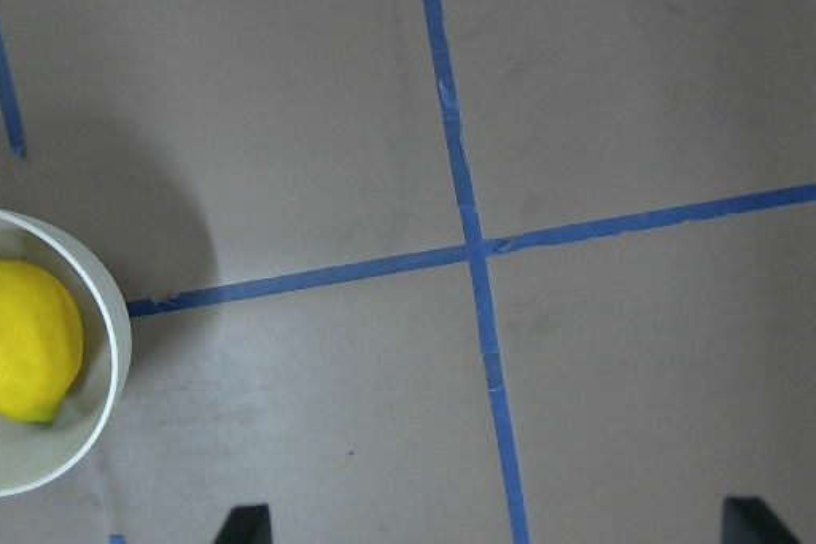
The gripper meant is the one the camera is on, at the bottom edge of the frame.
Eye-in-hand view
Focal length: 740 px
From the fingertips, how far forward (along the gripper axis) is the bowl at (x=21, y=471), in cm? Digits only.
21.9

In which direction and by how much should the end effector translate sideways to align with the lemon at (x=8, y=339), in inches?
left: 9.1

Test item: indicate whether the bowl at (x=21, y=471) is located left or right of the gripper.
left

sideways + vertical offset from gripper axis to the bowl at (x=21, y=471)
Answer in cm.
left: 23.2, down: 8.3

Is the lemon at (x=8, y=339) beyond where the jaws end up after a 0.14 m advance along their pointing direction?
Yes.

